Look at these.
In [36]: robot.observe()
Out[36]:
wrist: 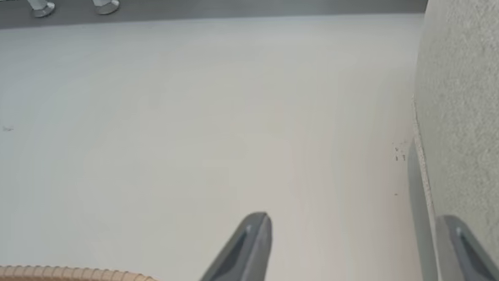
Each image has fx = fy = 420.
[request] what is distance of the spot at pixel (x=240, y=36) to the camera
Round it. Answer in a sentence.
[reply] The estimated depth of the spot at pixel (x=240, y=36) from the camera is 60 cm.
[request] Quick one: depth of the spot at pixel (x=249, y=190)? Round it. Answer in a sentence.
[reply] From where the picture was taken, the spot at pixel (x=249, y=190) is about 45 cm away.
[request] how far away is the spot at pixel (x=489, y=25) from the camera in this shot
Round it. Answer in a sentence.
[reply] The spot at pixel (x=489, y=25) appears at a camera distance of 18 cm.
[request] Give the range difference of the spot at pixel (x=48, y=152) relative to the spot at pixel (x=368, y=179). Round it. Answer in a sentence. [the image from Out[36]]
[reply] The depth gap between the spot at pixel (x=368, y=179) and the farther spot at pixel (x=48, y=152) is 11 cm.
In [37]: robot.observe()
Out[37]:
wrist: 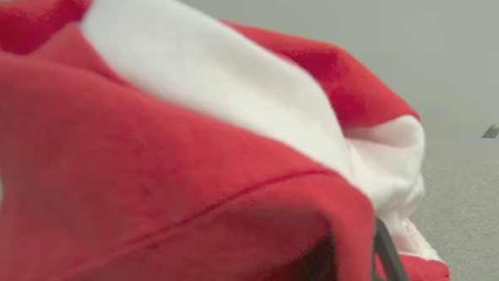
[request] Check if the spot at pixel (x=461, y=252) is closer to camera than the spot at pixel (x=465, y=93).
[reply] yes
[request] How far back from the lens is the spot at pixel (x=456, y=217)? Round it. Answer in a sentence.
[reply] The camera sees the spot at pixel (x=456, y=217) at a depth of 34 cm.
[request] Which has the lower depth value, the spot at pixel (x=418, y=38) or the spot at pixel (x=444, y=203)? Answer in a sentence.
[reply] The spot at pixel (x=418, y=38) and the spot at pixel (x=444, y=203) differ in depth, and the closer of them is the spot at pixel (x=444, y=203).
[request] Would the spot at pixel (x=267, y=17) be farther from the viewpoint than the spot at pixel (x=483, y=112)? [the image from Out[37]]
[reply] no
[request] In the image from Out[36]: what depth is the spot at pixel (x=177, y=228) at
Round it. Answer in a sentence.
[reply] The estimated depth of the spot at pixel (x=177, y=228) from the camera is 43 cm.
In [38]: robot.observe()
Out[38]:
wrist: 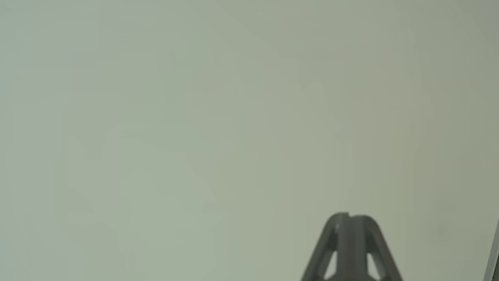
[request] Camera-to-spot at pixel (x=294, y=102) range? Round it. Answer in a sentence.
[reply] The spot at pixel (x=294, y=102) appears at a camera distance of 67 cm.
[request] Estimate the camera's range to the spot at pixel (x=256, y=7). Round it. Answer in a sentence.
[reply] Relative to the camera, the spot at pixel (x=256, y=7) sits at a depth of 63 cm.
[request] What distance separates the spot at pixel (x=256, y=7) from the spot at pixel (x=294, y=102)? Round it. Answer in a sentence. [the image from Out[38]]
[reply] A straight line from the spot at pixel (x=256, y=7) to the spot at pixel (x=294, y=102) would be 15 cm long.
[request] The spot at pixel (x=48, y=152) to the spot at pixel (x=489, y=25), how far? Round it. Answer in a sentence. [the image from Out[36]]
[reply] Taking depth into account, the spot at pixel (x=48, y=152) and the spot at pixel (x=489, y=25) are 49 cm apart.
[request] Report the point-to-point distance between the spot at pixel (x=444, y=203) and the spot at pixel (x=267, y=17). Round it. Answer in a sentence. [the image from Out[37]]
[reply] The segment joining the spot at pixel (x=444, y=203) and the spot at pixel (x=267, y=17) has a length of 38 cm.
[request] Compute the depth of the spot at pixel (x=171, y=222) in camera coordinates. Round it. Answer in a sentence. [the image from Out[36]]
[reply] Along the camera's viewing axis, the spot at pixel (x=171, y=222) is 44 cm out.
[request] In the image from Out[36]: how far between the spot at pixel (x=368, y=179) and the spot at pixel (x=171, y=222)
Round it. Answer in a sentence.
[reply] Measured in 3D, the distance from the spot at pixel (x=368, y=179) to the spot at pixel (x=171, y=222) is 21 cm.
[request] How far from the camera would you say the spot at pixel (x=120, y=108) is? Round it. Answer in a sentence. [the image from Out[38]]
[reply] The spot at pixel (x=120, y=108) is at a depth of 70 cm.
